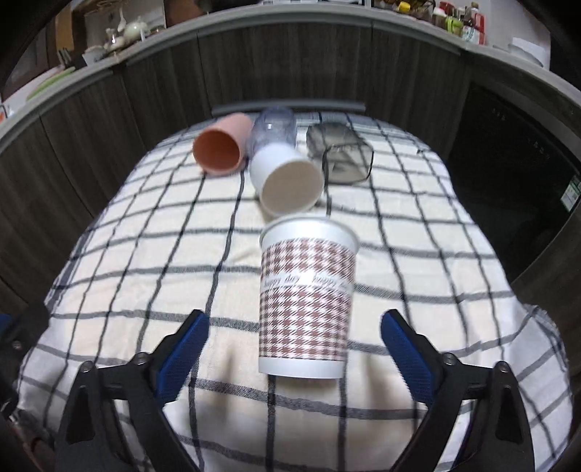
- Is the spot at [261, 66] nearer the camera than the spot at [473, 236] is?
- No.
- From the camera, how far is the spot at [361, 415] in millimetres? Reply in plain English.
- The depth is 120 millimetres.
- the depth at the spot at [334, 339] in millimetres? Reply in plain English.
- Close to 113 millimetres.
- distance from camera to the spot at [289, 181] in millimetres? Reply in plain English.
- 208 millimetres, roughly.
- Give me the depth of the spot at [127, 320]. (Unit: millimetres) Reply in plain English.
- Estimated at 162 millimetres.
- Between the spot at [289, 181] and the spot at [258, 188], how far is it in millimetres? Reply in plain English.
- Around 31 millimetres.
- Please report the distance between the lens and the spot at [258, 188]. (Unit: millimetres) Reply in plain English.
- Somewhere near 210 millimetres.
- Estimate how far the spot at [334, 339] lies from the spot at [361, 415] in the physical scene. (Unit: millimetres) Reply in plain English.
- 74 millimetres
